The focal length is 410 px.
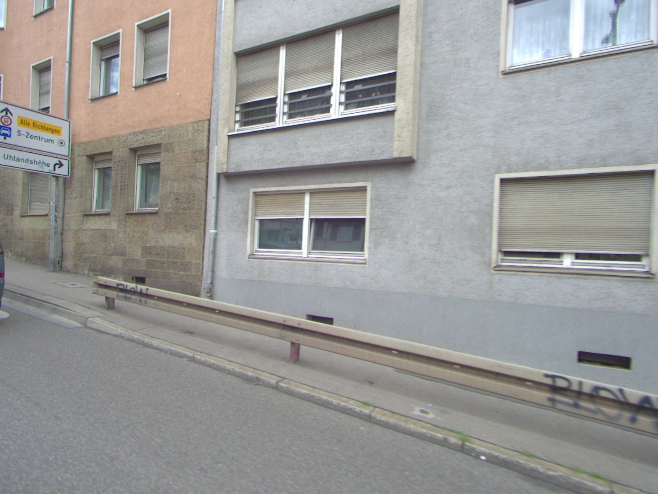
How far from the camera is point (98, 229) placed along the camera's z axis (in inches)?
409

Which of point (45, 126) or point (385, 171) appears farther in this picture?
point (45, 126)

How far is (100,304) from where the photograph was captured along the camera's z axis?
7.23 m

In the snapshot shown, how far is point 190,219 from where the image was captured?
8.78 metres

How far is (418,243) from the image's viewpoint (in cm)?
642

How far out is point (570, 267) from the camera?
220 inches

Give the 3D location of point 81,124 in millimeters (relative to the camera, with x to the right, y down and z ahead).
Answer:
(-6863, -3257, 10979)

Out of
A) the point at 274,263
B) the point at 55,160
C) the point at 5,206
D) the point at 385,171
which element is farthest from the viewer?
the point at 5,206

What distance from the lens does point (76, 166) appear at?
1097 cm

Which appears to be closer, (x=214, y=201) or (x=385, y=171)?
(x=385, y=171)

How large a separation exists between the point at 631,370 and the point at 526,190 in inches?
98.4

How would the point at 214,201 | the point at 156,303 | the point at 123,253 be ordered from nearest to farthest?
the point at 156,303, the point at 214,201, the point at 123,253

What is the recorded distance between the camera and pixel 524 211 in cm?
584

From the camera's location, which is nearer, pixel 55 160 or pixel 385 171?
pixel 385 171

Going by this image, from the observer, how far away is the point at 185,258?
28.8ft

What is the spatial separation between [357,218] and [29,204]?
11.5 meters

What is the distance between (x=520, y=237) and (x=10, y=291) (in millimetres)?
7077

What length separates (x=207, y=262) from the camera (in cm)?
857

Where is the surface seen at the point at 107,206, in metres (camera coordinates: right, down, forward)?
(-6.27, -1.10, 11.20)

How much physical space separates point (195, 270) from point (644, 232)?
7.63 meters

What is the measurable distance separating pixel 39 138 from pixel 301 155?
25.4 ft

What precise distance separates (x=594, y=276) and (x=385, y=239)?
286 centimetres

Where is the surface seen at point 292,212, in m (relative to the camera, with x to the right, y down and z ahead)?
(-0.70, -0.62, 7.65)
